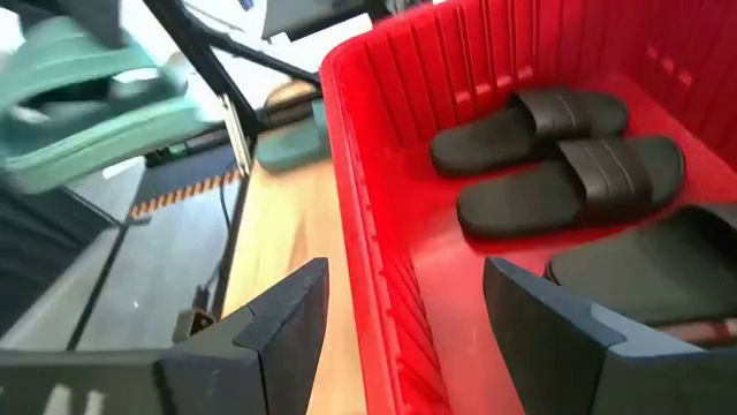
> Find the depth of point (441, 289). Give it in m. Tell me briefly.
Close to 0.46 m.
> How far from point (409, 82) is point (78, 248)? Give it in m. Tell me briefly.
~2.44 m
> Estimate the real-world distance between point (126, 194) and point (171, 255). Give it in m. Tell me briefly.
Close to 0.83 m.
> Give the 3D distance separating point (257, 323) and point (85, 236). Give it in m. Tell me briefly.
Best guess: 2.71 m.
